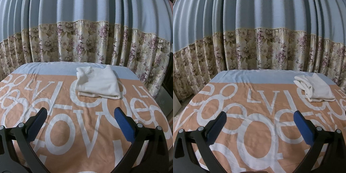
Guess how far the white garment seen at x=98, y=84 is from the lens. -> 350 millimeters
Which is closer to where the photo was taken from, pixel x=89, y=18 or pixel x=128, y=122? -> pixel x=128, y=122
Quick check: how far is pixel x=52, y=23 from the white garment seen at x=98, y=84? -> 856 millimeters
